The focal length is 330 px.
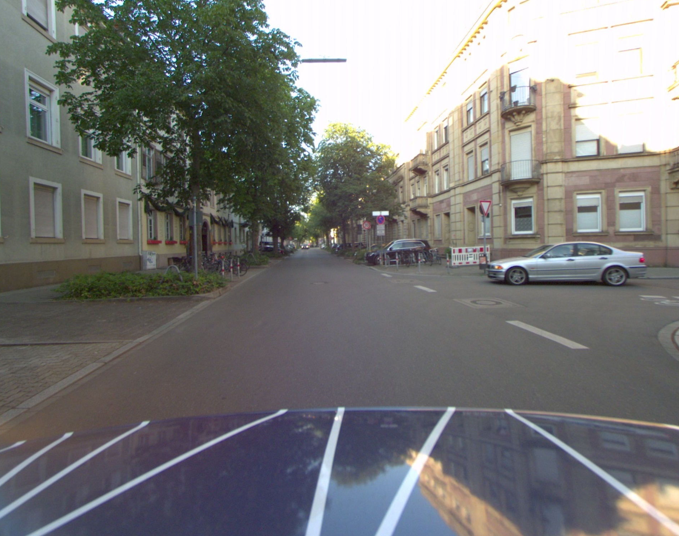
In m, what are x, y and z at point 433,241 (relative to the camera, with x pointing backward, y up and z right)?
(-27.00, 2.26, 7.86)

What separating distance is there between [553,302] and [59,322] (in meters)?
11.7

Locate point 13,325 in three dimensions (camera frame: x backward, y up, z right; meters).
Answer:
(-7.09, -1.20, -6.91)

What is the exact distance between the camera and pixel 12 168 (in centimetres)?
1043

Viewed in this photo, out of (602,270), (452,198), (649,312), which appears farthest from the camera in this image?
(452,198)

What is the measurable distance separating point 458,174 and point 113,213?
66.4 feet

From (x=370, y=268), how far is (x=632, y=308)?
13.7 metres

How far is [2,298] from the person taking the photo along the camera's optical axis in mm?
10017

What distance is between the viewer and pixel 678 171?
13346mm

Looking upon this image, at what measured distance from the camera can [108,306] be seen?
8.98 meters

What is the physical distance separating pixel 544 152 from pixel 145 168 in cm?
2156

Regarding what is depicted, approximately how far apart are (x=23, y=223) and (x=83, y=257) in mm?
3095

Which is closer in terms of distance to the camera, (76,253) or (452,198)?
(76,253)

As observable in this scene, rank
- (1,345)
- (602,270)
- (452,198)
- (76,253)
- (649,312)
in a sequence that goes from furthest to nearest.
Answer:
(452,198)
(76,253)
(602,270)
(649,312)
(1,345)

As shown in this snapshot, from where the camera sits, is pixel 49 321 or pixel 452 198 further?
pixel 452 198

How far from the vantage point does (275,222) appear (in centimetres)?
3422

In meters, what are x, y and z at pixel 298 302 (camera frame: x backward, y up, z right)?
(-9.08, -0.93, -1.13)

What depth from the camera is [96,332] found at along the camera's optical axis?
6.64m

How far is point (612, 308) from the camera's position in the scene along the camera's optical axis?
7582 mm

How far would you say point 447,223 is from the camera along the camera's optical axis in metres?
24.8

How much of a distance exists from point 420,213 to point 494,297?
2052 cm

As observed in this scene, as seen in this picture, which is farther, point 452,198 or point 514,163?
point 452,198

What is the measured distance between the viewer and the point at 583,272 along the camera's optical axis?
9.94 m
